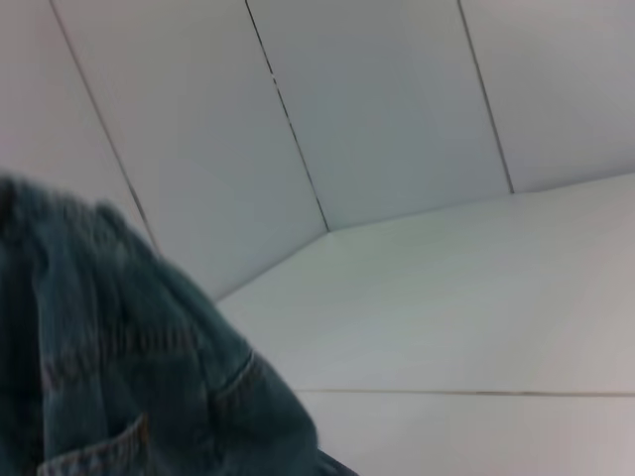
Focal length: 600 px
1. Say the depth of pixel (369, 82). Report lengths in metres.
Depth: 1.038 metres.
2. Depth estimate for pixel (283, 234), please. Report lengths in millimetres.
About 1116 millimetres from the camera.
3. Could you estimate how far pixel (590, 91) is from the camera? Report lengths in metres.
Close to 0.856 metres.
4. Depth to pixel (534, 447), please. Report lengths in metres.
Around 0.366 metres.
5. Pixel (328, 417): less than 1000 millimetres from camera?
Yes.
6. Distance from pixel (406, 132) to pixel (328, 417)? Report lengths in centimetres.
About 65.1 centimetres.
